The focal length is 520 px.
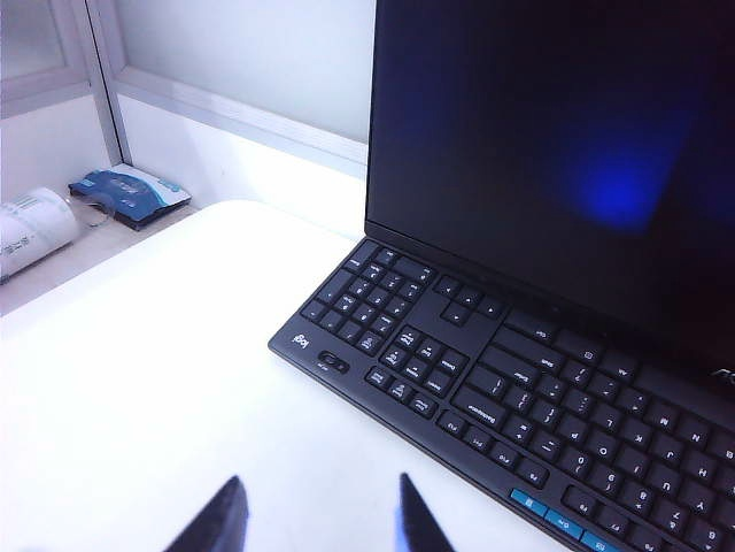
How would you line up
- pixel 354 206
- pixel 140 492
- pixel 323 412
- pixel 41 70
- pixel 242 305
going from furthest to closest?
pixel 41 70 > pixel 354 206 > pixel 242 305 > pixel 323 412 > pixel 140 492

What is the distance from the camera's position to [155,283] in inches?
19.45

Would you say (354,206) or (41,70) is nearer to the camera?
(354,206)

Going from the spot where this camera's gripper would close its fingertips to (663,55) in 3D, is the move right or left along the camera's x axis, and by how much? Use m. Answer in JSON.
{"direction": "right", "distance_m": 0.154}

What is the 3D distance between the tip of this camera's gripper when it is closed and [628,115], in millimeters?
271

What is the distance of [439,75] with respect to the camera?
33.7cm

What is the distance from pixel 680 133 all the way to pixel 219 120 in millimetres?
488

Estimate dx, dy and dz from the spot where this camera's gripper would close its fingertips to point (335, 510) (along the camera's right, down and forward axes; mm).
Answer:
(-15, 111, 235)

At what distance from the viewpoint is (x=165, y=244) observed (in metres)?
0.54

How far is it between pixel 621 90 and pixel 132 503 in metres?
0.38

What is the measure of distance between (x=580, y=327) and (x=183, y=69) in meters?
0.53

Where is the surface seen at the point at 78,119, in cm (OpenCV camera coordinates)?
(-38.1, -20.0, 67.7)

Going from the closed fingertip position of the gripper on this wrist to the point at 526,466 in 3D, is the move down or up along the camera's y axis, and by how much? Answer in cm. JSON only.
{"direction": "down", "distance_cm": 8.6}

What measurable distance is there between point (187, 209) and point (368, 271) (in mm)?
356

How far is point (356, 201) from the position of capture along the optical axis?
55.5cm

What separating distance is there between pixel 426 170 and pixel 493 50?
3.81 inches

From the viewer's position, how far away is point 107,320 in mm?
451

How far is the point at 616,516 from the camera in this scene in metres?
0.31

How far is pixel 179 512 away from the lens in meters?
0.32

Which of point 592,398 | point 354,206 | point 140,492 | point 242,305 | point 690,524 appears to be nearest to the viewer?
point 690,524

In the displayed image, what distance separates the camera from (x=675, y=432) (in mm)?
337

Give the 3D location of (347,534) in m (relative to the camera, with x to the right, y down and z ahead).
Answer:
(-0.016, 0.158, 0.319)

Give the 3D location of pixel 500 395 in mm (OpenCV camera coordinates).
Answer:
(89, 85, 369)

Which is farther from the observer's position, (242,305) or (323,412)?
(242,305)

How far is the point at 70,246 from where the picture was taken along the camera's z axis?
0.62 metres

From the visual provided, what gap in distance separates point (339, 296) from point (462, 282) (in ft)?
0.34

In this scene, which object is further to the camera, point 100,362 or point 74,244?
point 74,244
